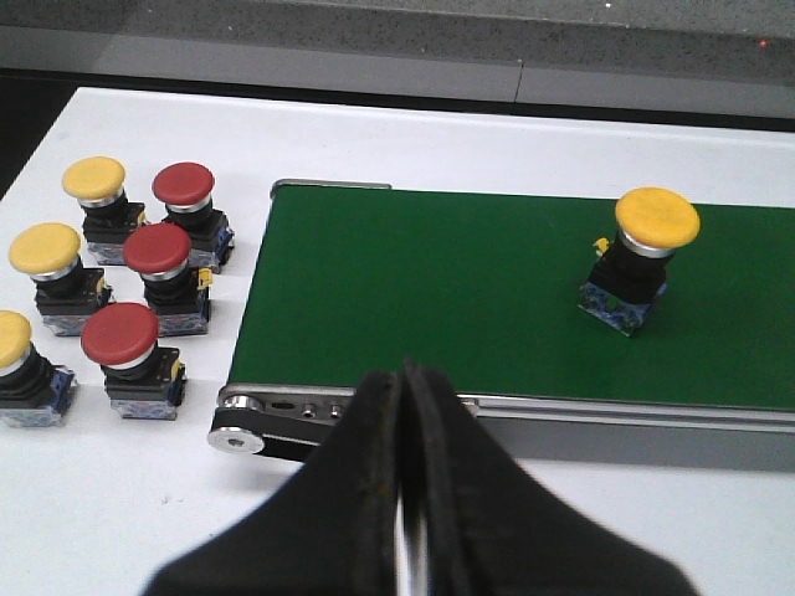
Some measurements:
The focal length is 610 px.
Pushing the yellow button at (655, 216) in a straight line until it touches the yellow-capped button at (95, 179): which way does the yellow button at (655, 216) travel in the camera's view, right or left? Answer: left
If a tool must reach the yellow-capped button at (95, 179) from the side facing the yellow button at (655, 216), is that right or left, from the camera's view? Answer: right
